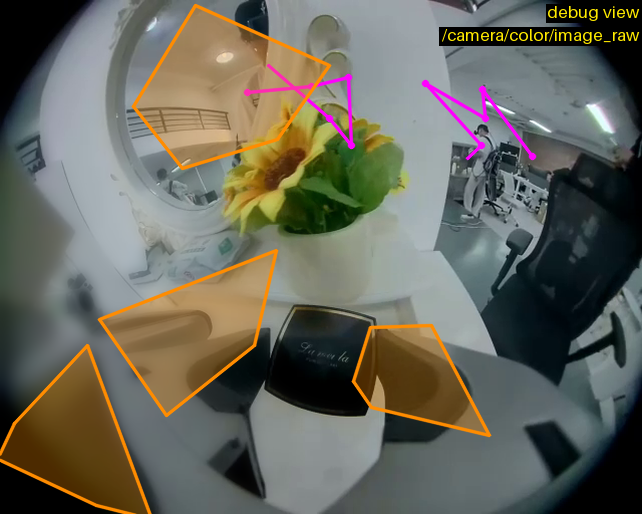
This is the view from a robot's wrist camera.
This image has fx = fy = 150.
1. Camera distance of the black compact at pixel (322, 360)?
It's 0.091 metres away.
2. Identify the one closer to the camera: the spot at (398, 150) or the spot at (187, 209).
The closer one is the spot at (398, 150).
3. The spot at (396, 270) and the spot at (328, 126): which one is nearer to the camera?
The nearer one is the spot at (328, 126).
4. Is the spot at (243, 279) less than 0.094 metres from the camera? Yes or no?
no
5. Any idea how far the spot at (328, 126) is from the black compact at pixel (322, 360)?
About 0.139 metres.
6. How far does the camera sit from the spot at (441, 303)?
The camera is 0.203 metres from the spot at (441, 303).
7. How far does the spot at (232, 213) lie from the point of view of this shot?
Roughly 0.093 metres from the viewpoint.
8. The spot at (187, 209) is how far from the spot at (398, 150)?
Straight line: 0.406 metres.
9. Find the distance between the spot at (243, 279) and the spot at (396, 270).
I get 0.219 metres.
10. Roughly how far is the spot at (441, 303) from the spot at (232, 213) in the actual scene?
The distance is about 0.299 metres.
